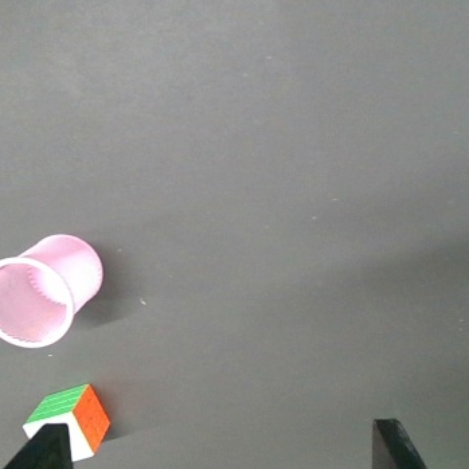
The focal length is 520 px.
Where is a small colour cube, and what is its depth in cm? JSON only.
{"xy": [74, 407], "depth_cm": 55.7}
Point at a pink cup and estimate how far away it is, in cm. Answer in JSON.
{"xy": [32, 292], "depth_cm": 53.7}
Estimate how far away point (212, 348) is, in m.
0.585
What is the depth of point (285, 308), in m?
0.566
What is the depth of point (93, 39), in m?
0.492
